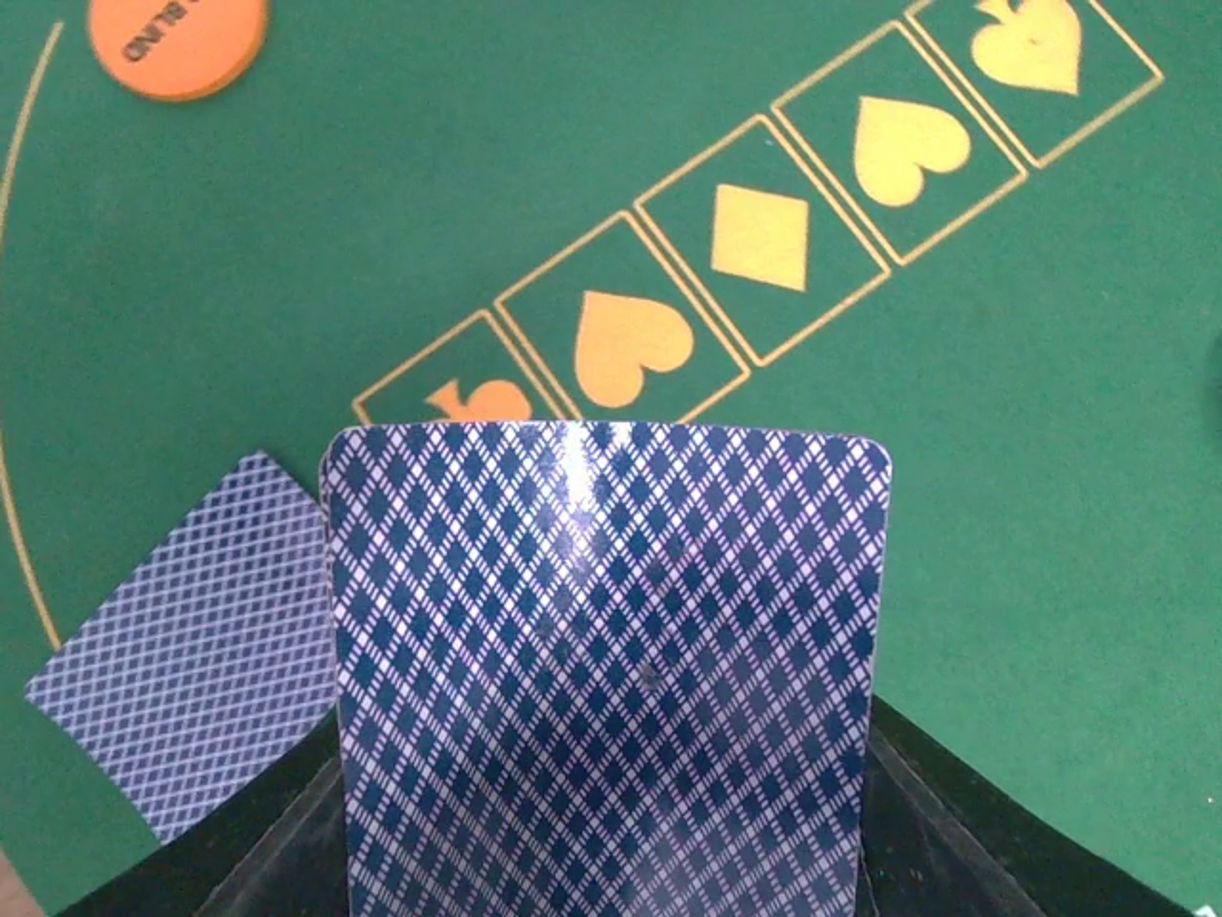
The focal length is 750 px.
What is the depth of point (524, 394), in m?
0.193
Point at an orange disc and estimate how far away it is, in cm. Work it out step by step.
Location: (180, 48)
Endpoints: (94, 50), (258, 50)
Size in pixels = 258 - 94 = 164 px
Real size ≈ 4.6 cm
Distance = focal length × real size / size in pixels = 750 × 4.6 / 164 = 21.0 cm
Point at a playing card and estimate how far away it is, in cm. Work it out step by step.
Location: (608, 625)
Endpoints: (339, 667), (870, 671)
Size in pixels = √((870 - 339)² + (671 - 667)²) = 531 px
Real size ≈ 5.4 cm
Distance = focal length × real size / size in pixels = 750 × 5.4 / 531 = 7.6 cm
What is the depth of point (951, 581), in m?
0.184
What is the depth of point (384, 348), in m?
0.196
